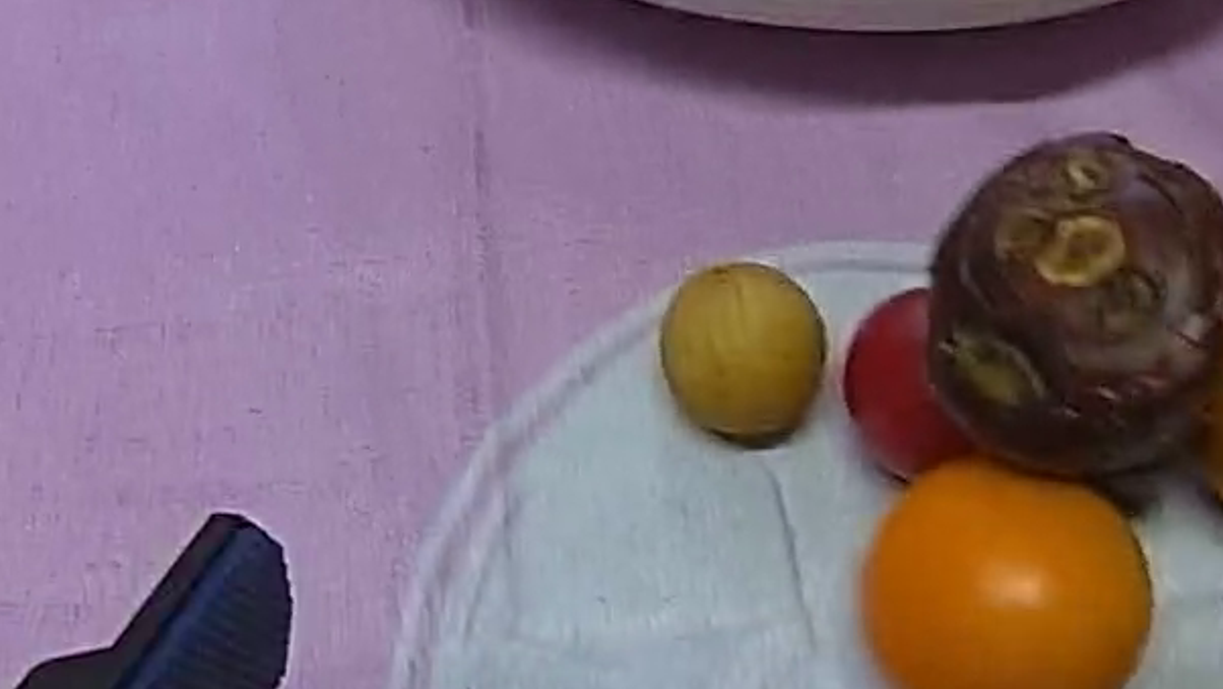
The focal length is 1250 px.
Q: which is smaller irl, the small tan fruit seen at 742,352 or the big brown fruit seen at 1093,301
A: The small tan fruit
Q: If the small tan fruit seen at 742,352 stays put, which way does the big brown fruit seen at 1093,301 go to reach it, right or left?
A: Left
